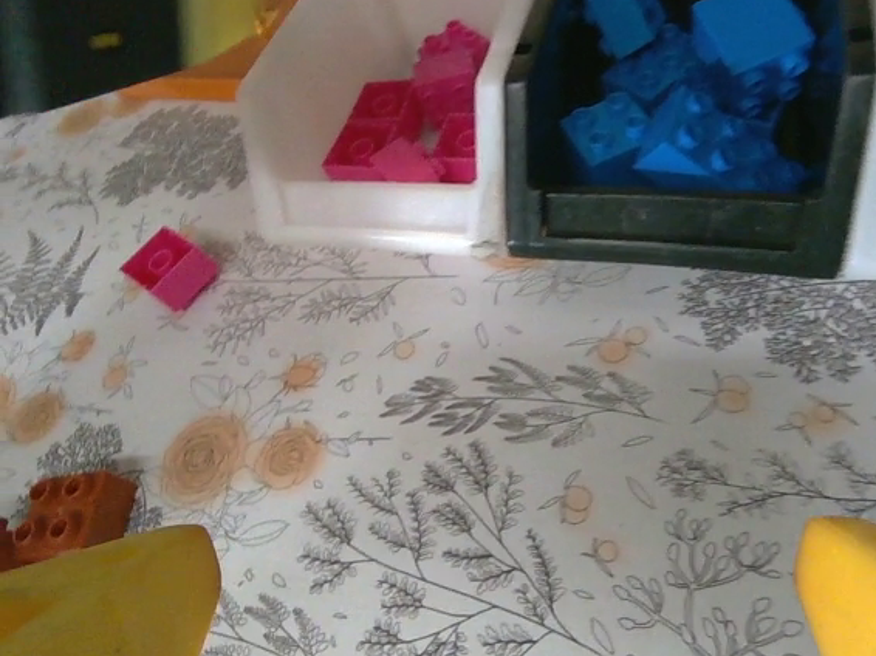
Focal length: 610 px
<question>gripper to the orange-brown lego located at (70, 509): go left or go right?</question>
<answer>Left!</answer>
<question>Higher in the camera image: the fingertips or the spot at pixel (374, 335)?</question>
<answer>In the camera image, the spot at pixel (374, 335) appears higher than the fingertips.</answer>
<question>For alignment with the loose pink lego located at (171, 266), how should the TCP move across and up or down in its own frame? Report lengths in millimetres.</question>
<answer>The gripper should go 163 millimetres left and 29 millimetres down.</answer>
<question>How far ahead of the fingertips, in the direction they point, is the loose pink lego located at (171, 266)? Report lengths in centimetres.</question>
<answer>21.4 centimetres ahead.</answer>
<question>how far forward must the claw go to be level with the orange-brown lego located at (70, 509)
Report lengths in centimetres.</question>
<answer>11.5 centimetres more.</answer>
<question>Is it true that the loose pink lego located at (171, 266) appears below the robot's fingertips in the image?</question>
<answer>No.</answer>
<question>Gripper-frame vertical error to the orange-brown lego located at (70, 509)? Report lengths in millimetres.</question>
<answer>The gripper should go 96 millimetres down.</answer>
